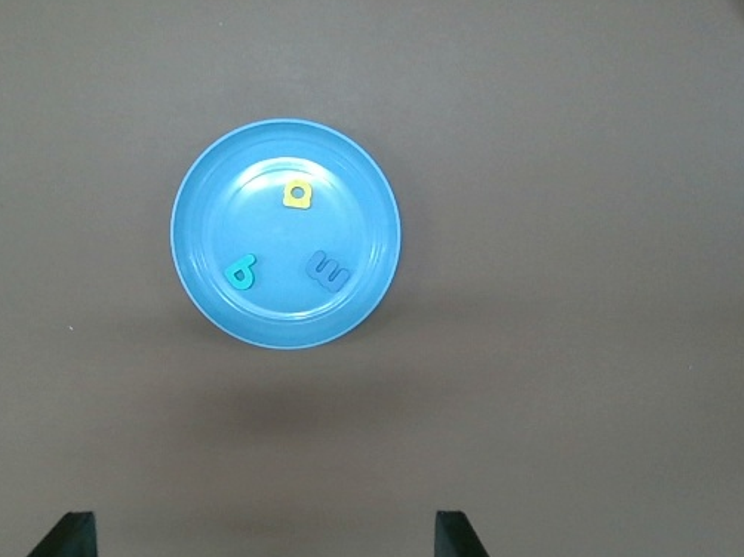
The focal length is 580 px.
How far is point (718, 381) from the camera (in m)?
0.54
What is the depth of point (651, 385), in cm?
54.3
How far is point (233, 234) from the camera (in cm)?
51.1
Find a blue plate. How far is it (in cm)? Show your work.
Position in the image: (285, 219)
Edge pixels: (285, 119), (285, 348)
Apparent size = 348 - 119 = 229 px
True size: about 19.8 cm
Distance from the camera = focal length * true size / apparent size = 580 * 19.8 / 229 = 50.1 cm
